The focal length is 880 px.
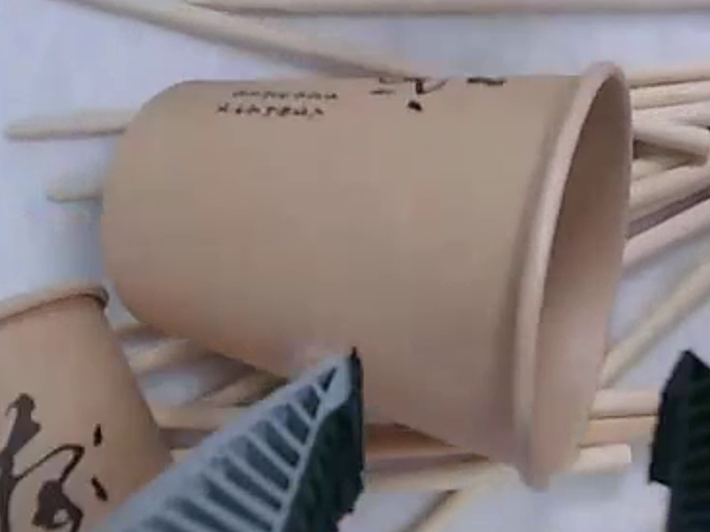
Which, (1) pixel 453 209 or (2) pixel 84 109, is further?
(2) pixel 84 109

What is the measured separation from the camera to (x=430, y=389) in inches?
5.05

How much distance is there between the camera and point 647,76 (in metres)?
0.177

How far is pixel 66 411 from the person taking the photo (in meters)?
0.152

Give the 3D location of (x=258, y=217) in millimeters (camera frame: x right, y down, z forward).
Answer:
(-15, -8, 138)

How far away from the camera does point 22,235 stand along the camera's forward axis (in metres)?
0.208

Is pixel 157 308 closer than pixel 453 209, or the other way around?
pixel 453 209

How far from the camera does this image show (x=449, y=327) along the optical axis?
121mm

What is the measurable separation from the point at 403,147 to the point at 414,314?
0.080 feet

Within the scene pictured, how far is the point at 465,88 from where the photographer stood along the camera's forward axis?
0.133 m

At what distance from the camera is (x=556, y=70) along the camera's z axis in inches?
7.19

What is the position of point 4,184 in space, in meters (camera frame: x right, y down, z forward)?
(-0.081, -0.019, 0.208)

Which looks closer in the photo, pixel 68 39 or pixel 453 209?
pixel 453 209

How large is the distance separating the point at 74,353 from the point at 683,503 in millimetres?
103

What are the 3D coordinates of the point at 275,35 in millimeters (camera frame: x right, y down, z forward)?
(-17, -51, 191)

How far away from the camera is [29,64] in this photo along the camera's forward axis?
8.07 inches

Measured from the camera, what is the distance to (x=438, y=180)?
122 millimetres

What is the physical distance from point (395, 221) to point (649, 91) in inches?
3.23

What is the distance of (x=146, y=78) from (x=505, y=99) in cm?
10.4

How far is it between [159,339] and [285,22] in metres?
0.076

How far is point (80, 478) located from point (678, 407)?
0.095 m
